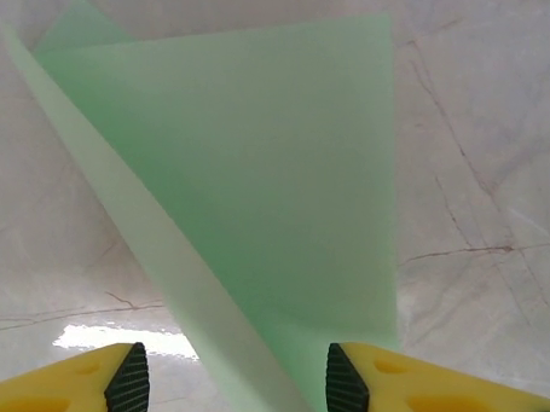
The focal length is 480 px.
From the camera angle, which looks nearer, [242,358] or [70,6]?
[70,6]

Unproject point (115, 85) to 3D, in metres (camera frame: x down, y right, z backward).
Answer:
(-0.027, -0.036, -0.103)

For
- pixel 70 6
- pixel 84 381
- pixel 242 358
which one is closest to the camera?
pixel 84 381

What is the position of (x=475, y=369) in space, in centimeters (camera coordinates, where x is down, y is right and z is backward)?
(4.4, 5.4, -13.5)

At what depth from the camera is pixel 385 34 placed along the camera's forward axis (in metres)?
0.11

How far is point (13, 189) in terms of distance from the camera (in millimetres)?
107

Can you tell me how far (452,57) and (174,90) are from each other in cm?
6.5

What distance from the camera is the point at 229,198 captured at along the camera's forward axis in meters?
0.11

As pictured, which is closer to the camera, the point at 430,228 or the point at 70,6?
the point at 70,6

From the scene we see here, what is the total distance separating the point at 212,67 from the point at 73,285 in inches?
2.49

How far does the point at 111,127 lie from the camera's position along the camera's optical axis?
0.345 feet

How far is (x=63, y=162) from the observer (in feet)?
0.35

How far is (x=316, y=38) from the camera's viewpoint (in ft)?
0.35

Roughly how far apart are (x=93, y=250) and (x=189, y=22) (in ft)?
0.19

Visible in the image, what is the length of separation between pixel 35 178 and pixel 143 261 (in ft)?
0.11

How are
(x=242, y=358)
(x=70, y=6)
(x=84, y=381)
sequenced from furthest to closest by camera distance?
(x=242, y=358) → (x=70, y=6) → (x=84, y=381)

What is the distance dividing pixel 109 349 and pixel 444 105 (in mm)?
91

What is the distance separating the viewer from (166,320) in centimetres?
12.0

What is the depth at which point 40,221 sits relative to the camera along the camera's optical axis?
0.11 metres

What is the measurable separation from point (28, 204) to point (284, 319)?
0.07 meters

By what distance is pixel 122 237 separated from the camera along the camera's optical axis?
0.370 feet

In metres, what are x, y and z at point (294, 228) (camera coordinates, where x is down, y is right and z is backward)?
(0.005, 0.004, -0.116)

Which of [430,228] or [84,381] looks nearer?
[84,381]
